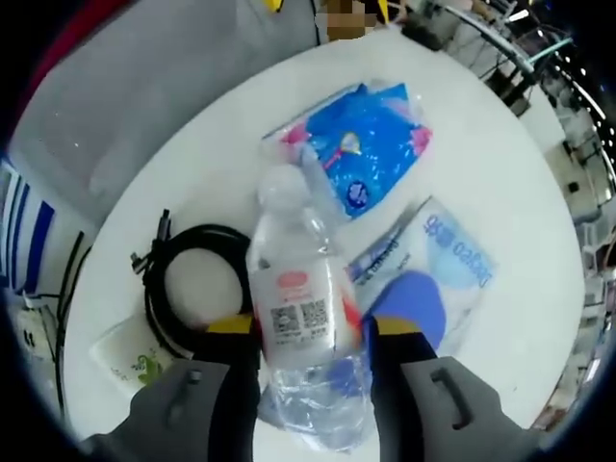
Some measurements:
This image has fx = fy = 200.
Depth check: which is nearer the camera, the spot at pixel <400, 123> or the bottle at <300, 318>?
bottle at <300, 318>
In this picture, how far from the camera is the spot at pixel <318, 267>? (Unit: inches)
3.6
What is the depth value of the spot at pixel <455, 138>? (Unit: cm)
19.2
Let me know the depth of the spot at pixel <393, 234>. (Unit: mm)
152
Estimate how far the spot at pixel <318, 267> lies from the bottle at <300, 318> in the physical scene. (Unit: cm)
2.5
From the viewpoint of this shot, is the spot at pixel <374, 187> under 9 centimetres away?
No.
